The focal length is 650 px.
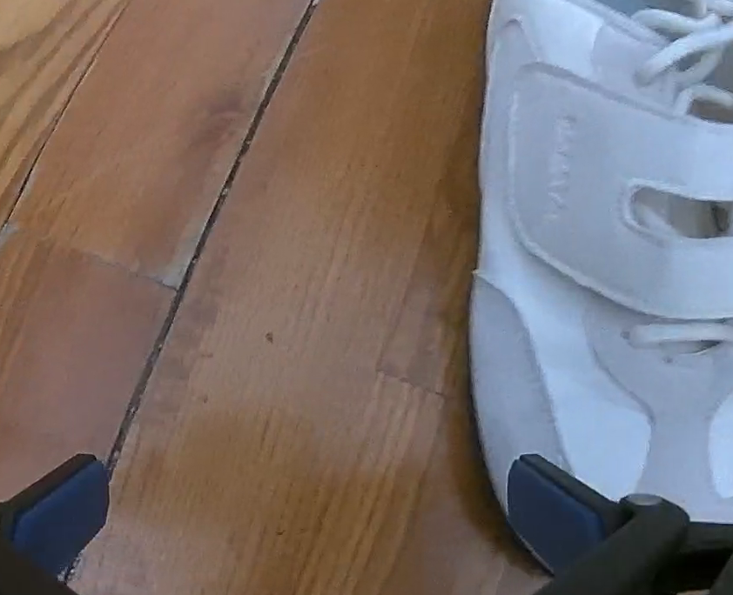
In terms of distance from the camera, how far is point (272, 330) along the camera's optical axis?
21.2 cm

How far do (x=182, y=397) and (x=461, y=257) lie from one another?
0.109 m

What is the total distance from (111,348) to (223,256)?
4.8 cm

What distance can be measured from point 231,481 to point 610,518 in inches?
5.21

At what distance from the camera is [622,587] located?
0.240 feet

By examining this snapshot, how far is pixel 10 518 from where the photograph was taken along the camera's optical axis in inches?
3.58

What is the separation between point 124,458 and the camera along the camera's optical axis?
0.193 metres

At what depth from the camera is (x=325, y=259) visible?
0.221 m

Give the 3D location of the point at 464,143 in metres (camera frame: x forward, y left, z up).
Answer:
(0.243, -0.038, 0.059)

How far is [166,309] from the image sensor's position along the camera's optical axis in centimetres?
20.7

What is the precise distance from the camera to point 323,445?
207 mm

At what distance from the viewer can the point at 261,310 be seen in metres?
0.213

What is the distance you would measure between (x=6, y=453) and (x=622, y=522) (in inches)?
7.22

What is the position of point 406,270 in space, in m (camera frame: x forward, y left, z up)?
(0.226, -0.014, 0.010)

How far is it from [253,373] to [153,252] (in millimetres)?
53

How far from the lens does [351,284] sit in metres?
0.221

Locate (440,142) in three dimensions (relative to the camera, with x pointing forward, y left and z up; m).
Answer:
(0.240, -0.029, 0.059)
